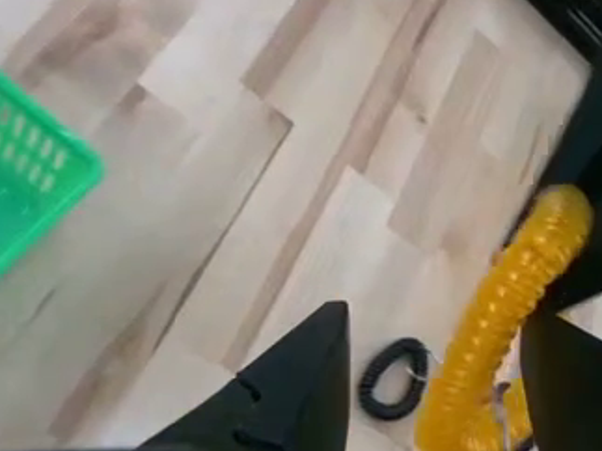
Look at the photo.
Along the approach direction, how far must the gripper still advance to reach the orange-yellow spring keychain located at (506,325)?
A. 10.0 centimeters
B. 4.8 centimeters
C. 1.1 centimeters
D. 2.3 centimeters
C
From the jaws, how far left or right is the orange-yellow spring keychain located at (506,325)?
right 1.3 centimeters
